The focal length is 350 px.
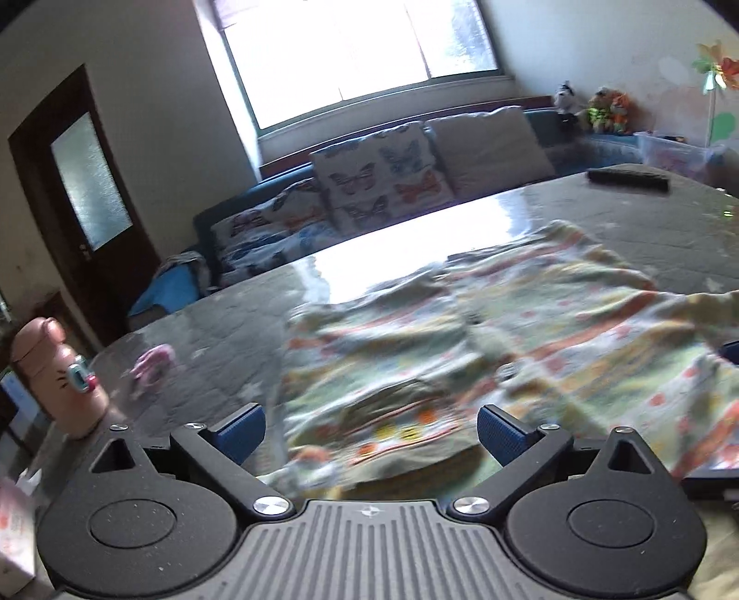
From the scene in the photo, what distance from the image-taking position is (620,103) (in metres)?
1.236

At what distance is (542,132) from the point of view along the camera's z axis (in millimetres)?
1633

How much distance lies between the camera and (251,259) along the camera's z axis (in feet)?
4.999

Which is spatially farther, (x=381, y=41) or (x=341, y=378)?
(x=381, y=41)

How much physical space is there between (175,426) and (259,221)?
5.041 ft

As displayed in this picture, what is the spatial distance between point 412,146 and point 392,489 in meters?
1.740

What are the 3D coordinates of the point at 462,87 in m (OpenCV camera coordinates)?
(0.706, -1.867, 2.158)

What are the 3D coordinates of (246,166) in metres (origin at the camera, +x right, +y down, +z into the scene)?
(-0.716, -0.900, 1.711)

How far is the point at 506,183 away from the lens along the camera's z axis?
1.608 m

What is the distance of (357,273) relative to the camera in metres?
0.425

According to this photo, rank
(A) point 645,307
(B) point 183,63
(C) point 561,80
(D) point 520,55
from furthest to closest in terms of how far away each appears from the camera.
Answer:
(D) point 520,55 → (C) point 561,80 → (B) point 183,63 → (A) point 645,307

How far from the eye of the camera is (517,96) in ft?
7.233

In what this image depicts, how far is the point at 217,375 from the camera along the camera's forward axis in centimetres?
32.8

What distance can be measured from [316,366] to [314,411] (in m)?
0.053

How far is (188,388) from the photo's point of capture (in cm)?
32.3

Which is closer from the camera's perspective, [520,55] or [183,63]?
[183,63]

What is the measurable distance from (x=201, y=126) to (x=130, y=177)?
54.9 centimetres

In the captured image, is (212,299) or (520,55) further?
(520,55)

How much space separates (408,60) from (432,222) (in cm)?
253.2

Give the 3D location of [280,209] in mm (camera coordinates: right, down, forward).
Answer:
(-465, -584, 1629)

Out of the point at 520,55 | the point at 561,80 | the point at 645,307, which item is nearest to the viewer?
the point at 645,307

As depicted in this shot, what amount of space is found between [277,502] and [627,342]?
0.243 metres

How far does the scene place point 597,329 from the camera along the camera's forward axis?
0.720 ft
